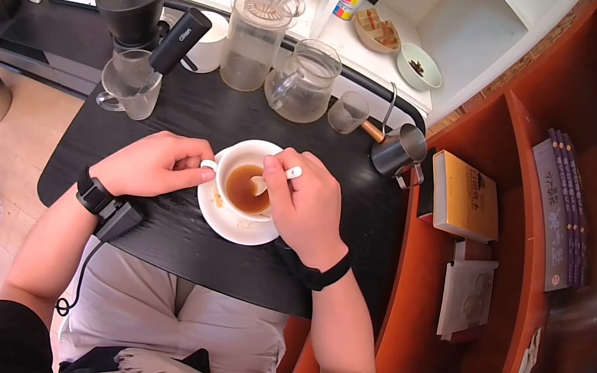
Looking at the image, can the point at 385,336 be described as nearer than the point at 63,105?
Yes

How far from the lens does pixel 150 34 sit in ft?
0.968

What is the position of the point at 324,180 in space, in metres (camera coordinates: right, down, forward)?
(0.027, -0.006, 0.287)

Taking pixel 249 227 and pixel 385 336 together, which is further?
pixel 385 336

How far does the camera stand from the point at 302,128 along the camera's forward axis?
0.467m

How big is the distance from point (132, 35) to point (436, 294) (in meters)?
0.795

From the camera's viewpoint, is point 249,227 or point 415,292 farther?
point 415,292

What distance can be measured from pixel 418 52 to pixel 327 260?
561 mm

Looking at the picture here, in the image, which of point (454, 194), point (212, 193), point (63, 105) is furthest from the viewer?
point (63, 105)

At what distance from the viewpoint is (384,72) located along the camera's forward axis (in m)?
0.576

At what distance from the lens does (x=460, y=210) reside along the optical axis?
0.539 metres

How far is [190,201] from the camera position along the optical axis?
35.7cm

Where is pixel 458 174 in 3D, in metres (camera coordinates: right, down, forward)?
(0.385, -0.019, 0.567)

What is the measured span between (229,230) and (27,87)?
1.370 meters

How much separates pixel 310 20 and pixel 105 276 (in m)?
0.673

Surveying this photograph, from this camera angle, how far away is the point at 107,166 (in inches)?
10.32

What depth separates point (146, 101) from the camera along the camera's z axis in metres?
0.344

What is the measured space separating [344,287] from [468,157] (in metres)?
0.517

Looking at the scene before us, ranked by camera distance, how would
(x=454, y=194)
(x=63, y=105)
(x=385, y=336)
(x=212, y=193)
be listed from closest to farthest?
1. (x=212, y=193)
2. (x=385, y=336)
3. (x=454, y=194)
4. (x=63, y=105)

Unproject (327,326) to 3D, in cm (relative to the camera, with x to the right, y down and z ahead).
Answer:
(4.6, 18.4, 33.0)

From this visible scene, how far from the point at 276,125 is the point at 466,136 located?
47.9 cm

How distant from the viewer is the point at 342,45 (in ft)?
1.799

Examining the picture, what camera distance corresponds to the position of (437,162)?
587 millimetres
